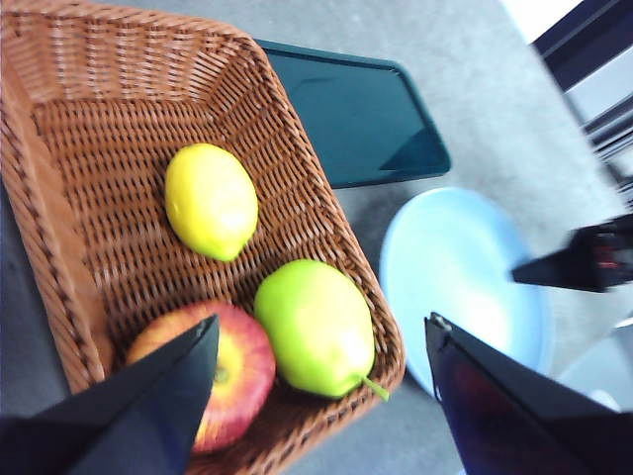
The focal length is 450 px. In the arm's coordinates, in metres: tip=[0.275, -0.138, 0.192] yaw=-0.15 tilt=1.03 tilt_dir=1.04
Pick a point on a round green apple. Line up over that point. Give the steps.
Round green apple: at (316, 328)
Spot straight below the gripper: (165, 426)
Error right in the image ≈ 0.057 m
Error up in the image ≈ 0.045 m
Image right, in the arm's axes = (cos(yaw), sin(yaw)) = (cos(-0.15), sin(-0.15)) = (0.989, -0.149)
Image up, in the arm's axes = (-sin(yaw), cos(yaw)) = (0.149, 0.989)
Move = error right * image right + error up * image up = 0.057 * (0.989, -0.149) + 0.045 * (0.149, 0.989) = (0.063, 0.036) m
Target = tip + move = (0.275, -0.138) + (0.063, 0.036) = (0.338, -0.102) m
Distance to move = sqrt(0.063^2 + 0.036^2) = 0.073 m
Lined up already (within 0.02 m)? 0.073 >= 0.02, so no
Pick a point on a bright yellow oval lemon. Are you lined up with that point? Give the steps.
Bright yellow oval lemon: at (210, 201)
Spot straight below the gripper: (165, 426)
Error right in the image ≈ -0.011 m, ignoring height (the point only appears right of the landing spot because of the viewpoint)
Error up in the image ≈ 0.117 m
Image right, in the arm's axes = (cos(yaw), sin(yaw)) = (cos(-0.15), sin(-0.15)) = (0.989, -0.149)
Image up, in the arm's axes = (-sin(yaw), cos(yaw)) = (0.149, 0.989)
Move = error right * image right + error up * image up = -0.011 * (0.989, -0.149) + 0.117 * (0.149, 0.989) = (0.007, 0.117) m
Target = tip + move = (0.275, -0.138) + (0.007, 0.117) = (0.282, -0.021) m
Distance to move = sqrt(0.007^2 + 0.117^2) = 0.117 m
Lined up (within 0.02 m)? 0.117 >= 0.02, so no
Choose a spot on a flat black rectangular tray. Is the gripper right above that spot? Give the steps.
Flat black rectangular tray: at (361, 119)
Spot straight below the gripper: (165, 426)
Error right in the image ≈ 0.153 m
Error up in the image ≈ 0.330 m
Image right, in the arm's axes = (cos(yaw), sin(yaw)) = (cos(-0.15), sin(-0.15)) = (0.989, -0.149)
Image up, in the arm's axes = (-sin(yaw), cos(yaw)) = (0.149, 0.989)
Move = error right * image right + error up * image up = 0.153 * (0.989, -0.149) + 0.330 * (0.149, 0.989) = (0.200, 0.304) m
Target = tip + move = (0.275, -0.138) + (0.200, 0.304) = (0.475, 0.166) m
Distance to move = sqrt(0.200^2 + 0.304^2) = 0.364 m
Lined up (within 0.02 m)? 0.364 >= 0.02, so no
